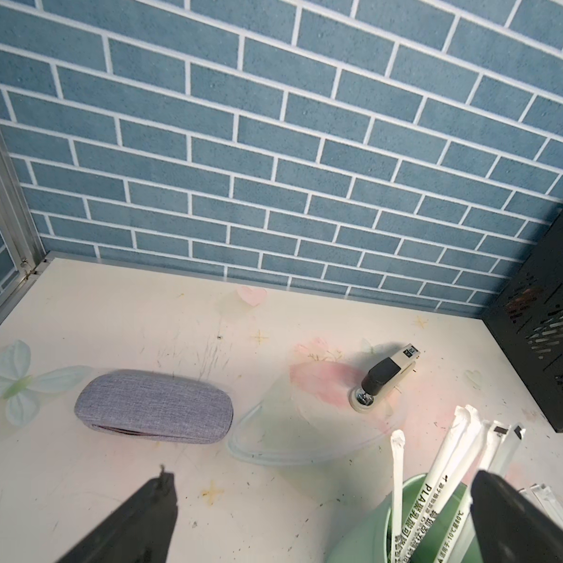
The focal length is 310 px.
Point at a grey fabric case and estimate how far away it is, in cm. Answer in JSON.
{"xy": [136, 403], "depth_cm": 34.2}
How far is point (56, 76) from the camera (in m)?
0.38
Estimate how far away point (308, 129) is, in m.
0.45
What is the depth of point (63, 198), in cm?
47.6
